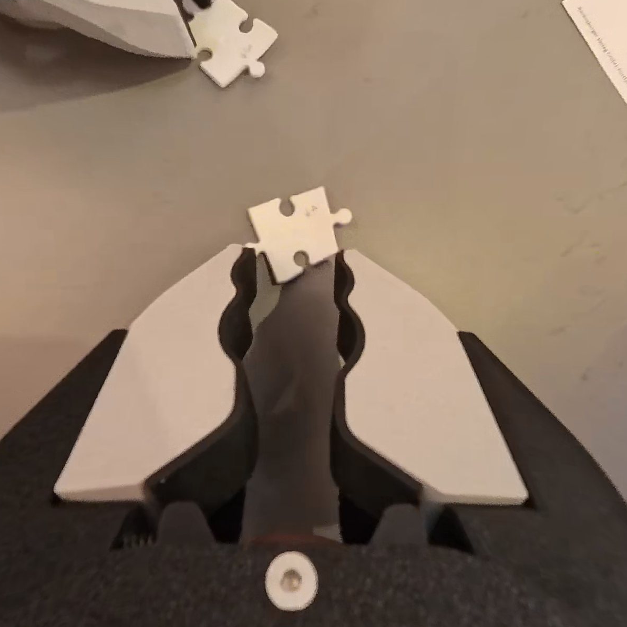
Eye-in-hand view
Input: Checking: how far is point [99, 302] from my camera right now in centimeters? Digits only.
Output: 13.8
Input: Calculate the distance from point [396, 101] to point [204, 160]. In centimeters, please. Digits only.
Output: 7.7
Input: Verify: point [69, 187] has smaller depth from the camera than point [396, 101].
Output: Yes
Input: Would point [348, 588] be more than 3.1cm from the camera in this shot?
Output: Yes
Input: Work out how far point [227, 33] is from the camera's viewpoint. In centimeters, please. Digits only.
Output: 14.8
